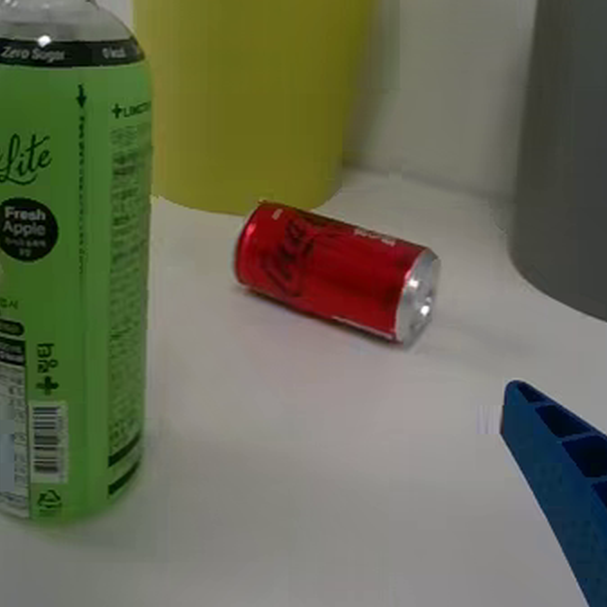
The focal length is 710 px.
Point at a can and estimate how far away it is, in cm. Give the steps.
Location: (303, 262)
Opposite edges: (238, 238), (433, 302)
Span in pixels = √((433 - 238)² + (302 - 238)²) = 205 px
Real span ≈ 11.3 cm
Depth = focal length · real span / span in pixels = 710 · 11.3 / 205 = 39.1 cm
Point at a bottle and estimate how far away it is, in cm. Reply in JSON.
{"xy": [47, 121], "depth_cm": 20.0}
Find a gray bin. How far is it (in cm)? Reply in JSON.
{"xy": [597, 164], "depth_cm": 39.6}
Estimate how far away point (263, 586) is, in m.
0.234
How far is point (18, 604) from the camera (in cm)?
22.1
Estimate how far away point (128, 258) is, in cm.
22.9
